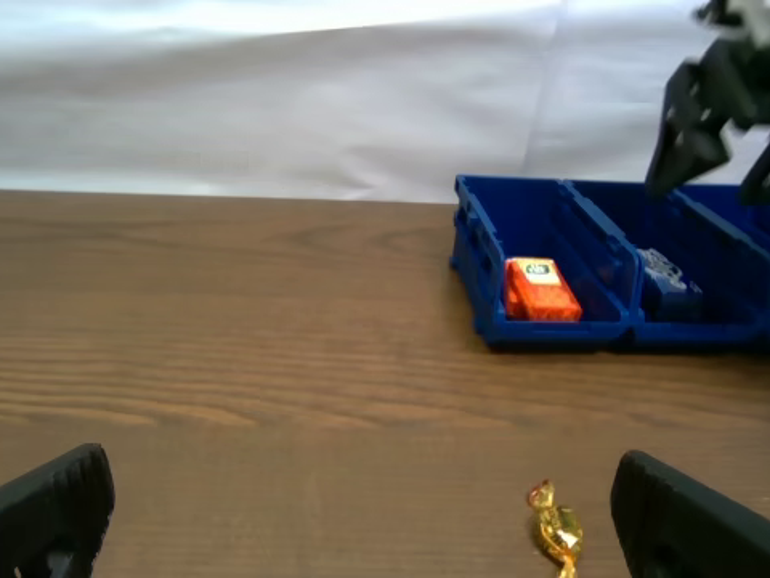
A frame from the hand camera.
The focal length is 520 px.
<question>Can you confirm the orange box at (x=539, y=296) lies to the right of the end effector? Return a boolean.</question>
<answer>true</answer>
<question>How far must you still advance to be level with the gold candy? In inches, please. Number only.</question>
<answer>4.5</answer>
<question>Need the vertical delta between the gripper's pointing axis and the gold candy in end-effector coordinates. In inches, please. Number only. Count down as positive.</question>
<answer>+5.7</answer>
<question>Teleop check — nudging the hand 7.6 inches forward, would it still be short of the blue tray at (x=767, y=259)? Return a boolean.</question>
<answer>true</answer>
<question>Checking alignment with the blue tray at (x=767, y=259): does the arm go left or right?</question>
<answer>right</answer>
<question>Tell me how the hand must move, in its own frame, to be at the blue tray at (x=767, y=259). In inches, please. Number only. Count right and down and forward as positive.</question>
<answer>[+10.7, +2.6, +10.9]</answer>
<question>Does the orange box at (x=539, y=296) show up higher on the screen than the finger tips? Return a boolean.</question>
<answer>true</answer>
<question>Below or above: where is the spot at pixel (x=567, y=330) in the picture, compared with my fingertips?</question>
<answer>above</answer>
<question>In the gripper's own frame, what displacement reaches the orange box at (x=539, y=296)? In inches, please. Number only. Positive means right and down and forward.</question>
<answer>[+4.7, +3.8, +10.6]</answer>
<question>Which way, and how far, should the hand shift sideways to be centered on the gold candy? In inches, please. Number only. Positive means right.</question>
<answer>+3.8</answer>
